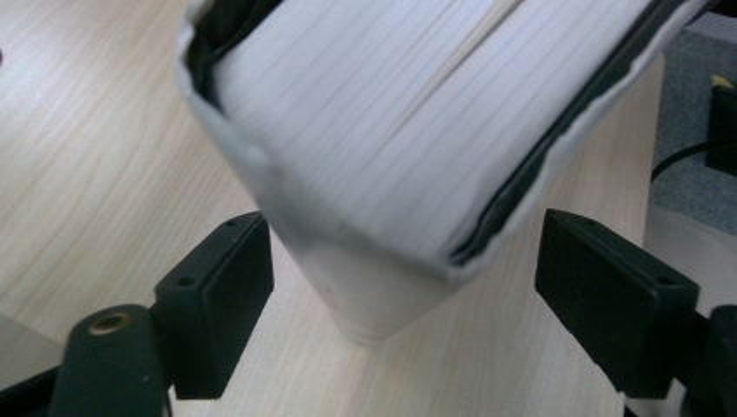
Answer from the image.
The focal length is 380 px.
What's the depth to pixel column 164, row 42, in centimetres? 30.4 cm
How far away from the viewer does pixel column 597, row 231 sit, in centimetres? 7.5 cm
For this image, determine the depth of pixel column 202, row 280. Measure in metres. 0.062 m
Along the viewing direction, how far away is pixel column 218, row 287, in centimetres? 6.4 cm
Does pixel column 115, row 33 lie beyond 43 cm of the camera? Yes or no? no
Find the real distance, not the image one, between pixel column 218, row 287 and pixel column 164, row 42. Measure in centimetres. 31.6 cm
